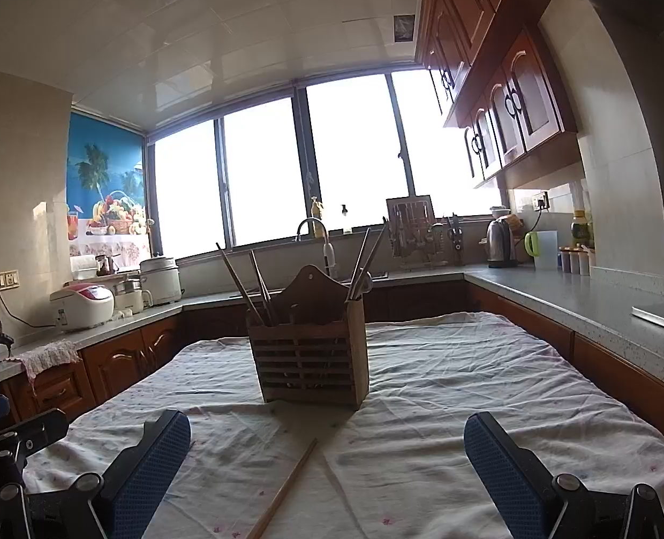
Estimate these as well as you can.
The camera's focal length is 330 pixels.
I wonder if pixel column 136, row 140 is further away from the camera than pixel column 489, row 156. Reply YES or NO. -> YES
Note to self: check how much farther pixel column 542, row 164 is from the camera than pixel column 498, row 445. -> Roughly 1.12m
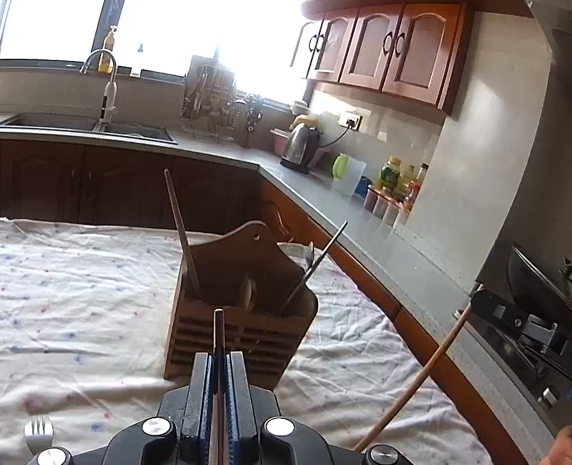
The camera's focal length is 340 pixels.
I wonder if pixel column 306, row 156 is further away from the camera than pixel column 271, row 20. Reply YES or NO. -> NO
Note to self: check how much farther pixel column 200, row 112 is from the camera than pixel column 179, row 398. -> Roughly 1.50m
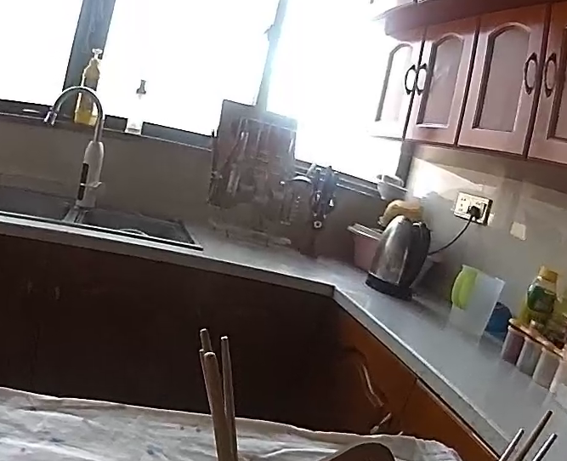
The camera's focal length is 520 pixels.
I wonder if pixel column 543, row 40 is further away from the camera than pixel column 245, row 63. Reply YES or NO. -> NO
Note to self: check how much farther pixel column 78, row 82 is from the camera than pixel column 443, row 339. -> Roughly 0.60m
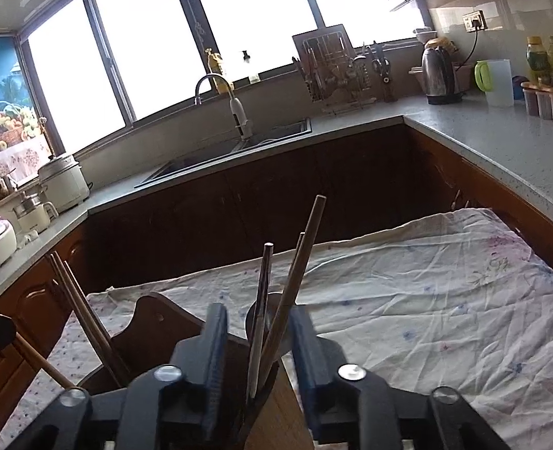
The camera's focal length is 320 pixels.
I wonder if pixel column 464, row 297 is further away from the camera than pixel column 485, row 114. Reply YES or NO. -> NO
